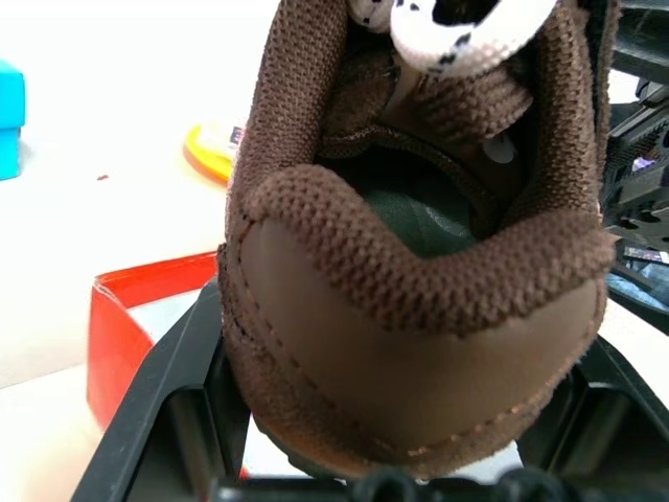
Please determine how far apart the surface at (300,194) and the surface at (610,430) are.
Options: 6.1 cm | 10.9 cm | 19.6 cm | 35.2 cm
6.1 cm

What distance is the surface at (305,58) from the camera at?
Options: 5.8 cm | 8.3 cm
5.8 cm

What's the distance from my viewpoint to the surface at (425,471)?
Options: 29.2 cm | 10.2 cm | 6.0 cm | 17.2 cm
6.0 cm

